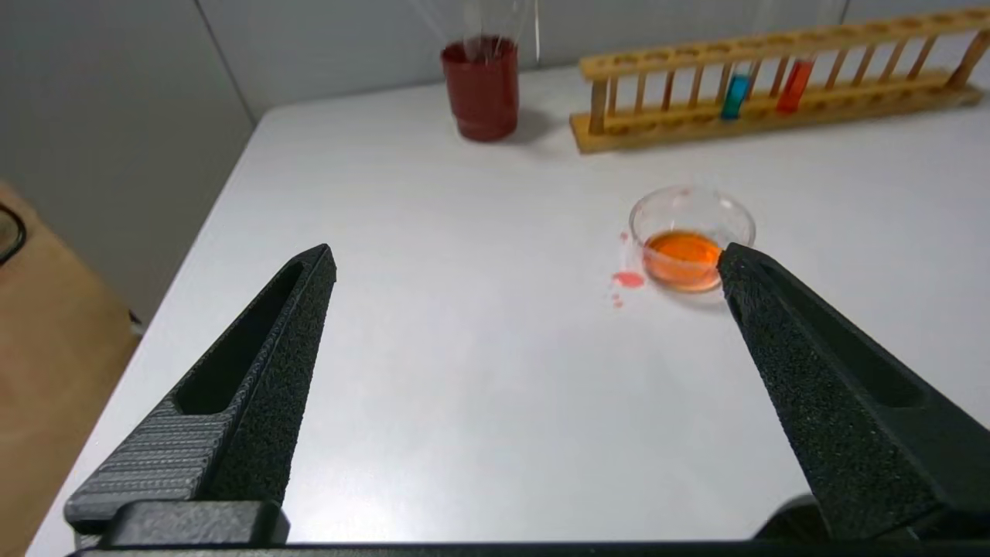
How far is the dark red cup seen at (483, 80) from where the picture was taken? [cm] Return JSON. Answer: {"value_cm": 50.1}
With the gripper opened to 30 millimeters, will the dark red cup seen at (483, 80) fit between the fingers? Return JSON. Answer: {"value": false}
